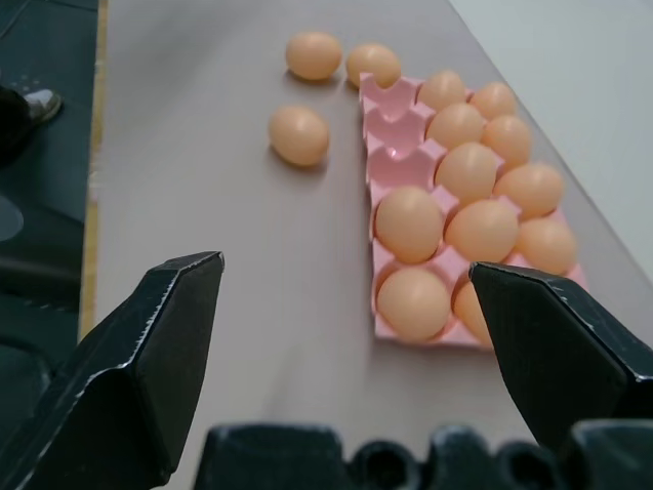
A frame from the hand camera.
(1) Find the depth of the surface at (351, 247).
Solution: It's about 271 millimetres away.
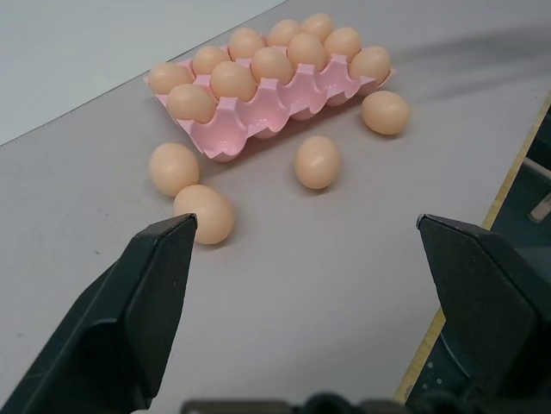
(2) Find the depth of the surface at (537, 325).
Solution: It's about 59 millimetres away.
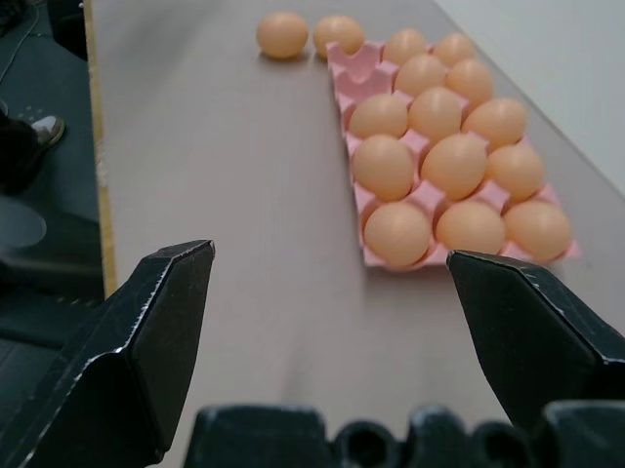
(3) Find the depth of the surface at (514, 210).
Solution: It's about 238 millimetres away.
